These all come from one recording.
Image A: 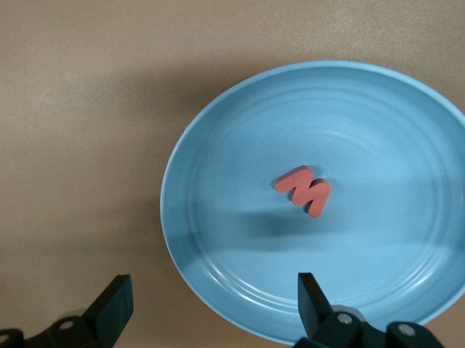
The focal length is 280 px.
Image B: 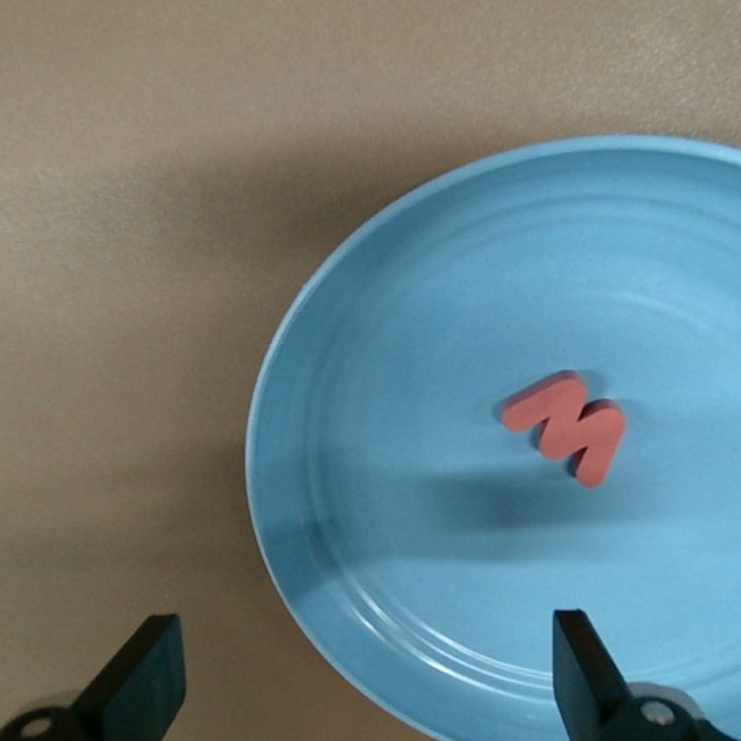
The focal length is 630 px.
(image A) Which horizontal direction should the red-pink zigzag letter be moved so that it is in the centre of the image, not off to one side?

left

